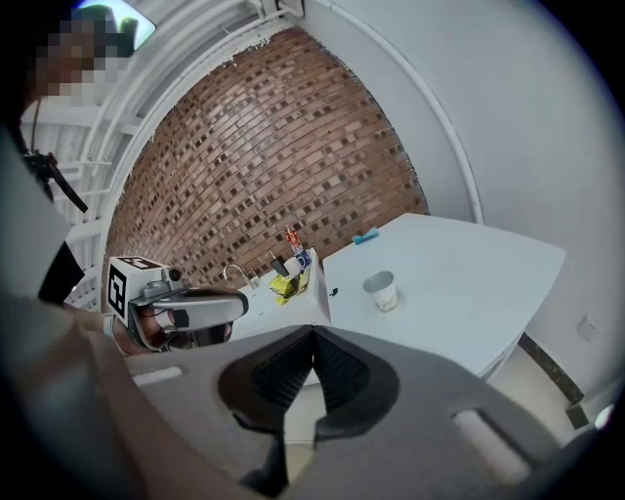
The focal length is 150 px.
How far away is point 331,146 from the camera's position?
0.776 m

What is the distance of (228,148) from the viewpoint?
779mm

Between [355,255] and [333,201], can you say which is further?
[333,201]

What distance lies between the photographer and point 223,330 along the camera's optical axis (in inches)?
6.54

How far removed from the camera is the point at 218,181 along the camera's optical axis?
84.4 centimetres

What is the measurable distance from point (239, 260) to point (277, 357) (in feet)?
3.542

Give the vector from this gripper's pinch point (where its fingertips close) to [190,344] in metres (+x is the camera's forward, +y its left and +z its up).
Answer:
(0.043, 0.162, -0.076)

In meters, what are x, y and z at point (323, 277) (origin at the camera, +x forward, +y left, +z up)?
(0.785, -0.055, -0.145)

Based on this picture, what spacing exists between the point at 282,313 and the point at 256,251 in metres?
0.582

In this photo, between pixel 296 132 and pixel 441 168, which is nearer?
pixel 441 168

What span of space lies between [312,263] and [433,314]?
24.16 inches

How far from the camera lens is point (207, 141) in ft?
2.470

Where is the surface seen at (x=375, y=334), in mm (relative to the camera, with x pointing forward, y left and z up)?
(291, -137, -186)

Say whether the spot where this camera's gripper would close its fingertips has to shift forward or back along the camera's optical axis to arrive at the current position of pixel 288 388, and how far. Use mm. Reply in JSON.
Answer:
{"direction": "back", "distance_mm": 33}

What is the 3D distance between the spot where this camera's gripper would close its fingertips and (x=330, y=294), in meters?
0.436

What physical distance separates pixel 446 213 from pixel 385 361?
1.043 meters

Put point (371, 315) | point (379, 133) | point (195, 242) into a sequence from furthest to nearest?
1. point (195, 242)
2. point (379, 133)
3. point (371, 315)

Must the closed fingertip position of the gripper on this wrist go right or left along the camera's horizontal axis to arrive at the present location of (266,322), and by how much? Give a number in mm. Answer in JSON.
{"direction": "left", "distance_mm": 187}

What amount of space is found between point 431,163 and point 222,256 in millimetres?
1482

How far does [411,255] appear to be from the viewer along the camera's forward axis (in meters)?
0.455

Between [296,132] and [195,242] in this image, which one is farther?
[195,242]

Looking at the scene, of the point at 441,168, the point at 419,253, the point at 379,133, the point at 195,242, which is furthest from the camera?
the point at 195,242

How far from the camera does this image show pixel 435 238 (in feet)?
1.466

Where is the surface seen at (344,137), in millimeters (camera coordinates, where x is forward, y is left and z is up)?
(753, -184, 681)

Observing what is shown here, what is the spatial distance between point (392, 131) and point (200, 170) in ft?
4.273

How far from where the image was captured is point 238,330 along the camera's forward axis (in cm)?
59.8

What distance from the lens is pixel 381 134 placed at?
0.734 m
